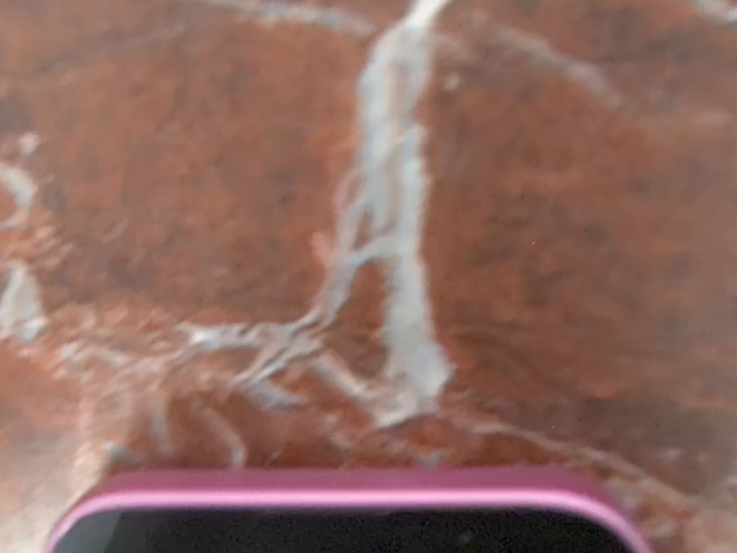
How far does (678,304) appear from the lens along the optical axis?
0.09m

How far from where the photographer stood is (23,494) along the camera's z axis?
0.10 metres

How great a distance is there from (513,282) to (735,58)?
0.103ft

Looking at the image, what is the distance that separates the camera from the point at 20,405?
0.10 metres

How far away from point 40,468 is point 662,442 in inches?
3.08

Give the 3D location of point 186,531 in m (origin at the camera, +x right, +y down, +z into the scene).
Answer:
(-0.021, 0.028, 0.085)

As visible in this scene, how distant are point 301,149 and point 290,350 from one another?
0.02 m

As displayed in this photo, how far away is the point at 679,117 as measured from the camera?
0.272 ft

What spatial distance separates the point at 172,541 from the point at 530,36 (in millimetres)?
67

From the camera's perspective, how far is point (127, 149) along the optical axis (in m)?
0.09

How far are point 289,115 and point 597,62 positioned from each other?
0.03 m

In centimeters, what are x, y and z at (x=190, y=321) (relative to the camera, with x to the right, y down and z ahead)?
(-2.2, 0.5, 9.1)

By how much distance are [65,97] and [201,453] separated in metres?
0.04

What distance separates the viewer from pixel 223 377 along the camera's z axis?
92 mm

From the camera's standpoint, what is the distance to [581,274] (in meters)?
0.09

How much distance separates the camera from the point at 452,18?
83 mm

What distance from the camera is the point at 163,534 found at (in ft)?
0.28

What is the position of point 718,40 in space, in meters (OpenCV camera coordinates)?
(0.037, -0.023, 0.082)
